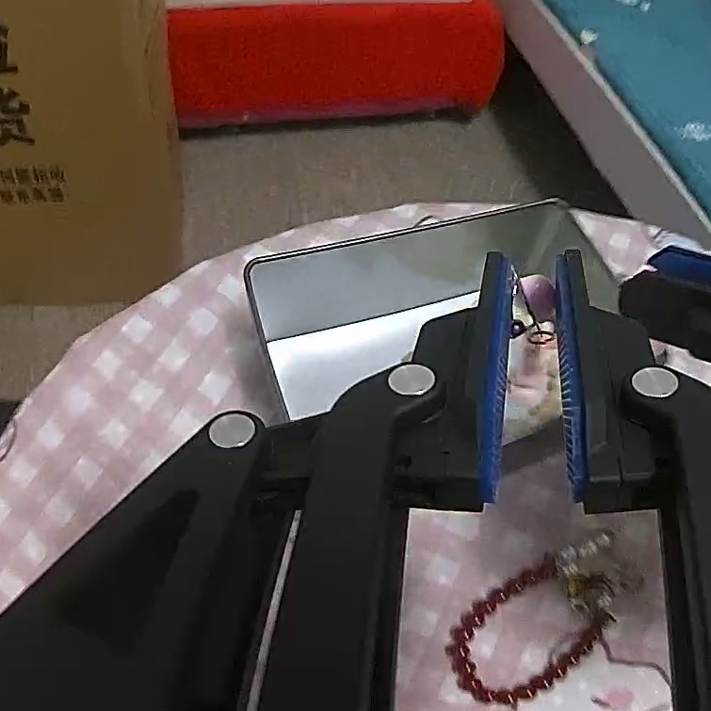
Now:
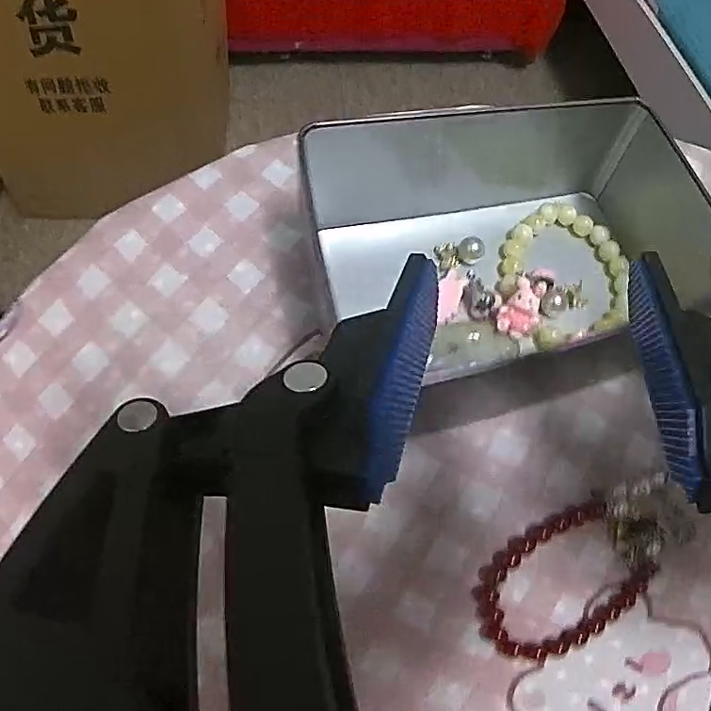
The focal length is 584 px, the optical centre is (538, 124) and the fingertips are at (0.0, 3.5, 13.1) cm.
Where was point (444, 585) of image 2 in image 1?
[421, 644]
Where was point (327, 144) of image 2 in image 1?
[269, 273]
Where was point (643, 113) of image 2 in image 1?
[560, 212]
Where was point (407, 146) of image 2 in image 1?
[341, 266]
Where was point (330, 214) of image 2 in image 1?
[277, 329]
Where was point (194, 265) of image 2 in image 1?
[167, 378]
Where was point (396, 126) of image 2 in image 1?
[329, 253]
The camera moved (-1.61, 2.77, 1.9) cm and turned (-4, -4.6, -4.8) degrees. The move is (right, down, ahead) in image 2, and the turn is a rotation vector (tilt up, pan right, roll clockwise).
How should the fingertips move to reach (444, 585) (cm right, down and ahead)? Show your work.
Same point in image 1: (421, 644)
Lens distortion: too large to triangulate
Depth ≈ 14.7 cm
Right of the camera ≈ -3.1 cm
Down from the camera ≈ 15.3 cm
Offset = (right, down, depth) - fingertips = (-3.1, 15.3, 14.7) - (0.0, 3.5, 13.1) = (-3.1, 11.8, 1.6) cm
Between the fingers? no
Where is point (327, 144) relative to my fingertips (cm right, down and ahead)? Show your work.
Same point in image 1: (269, 273)
Lens distortion: too large to triangulate
Depth ≈ 19.2 cm
Right of the camera ≈ -7.3 cm
Down from the camera ≈ 0.7 cm
Offset = (right, down, depth) - fingertips = (-7.3, 0.7, 19.2) - (0.0, 3.5, 13.1) = (-7.3, -2.8, 6.1) cm
Between the fingers? no
